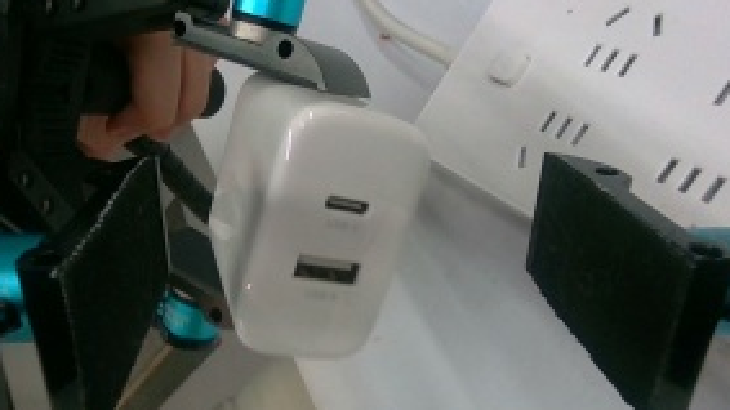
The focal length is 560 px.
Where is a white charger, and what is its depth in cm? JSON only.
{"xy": [326, 166], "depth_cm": 9.5}
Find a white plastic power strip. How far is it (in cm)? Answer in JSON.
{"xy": [666, 76], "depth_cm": 16.4}
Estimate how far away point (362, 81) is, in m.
0.126
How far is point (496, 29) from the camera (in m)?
0.216
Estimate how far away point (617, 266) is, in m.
0.088
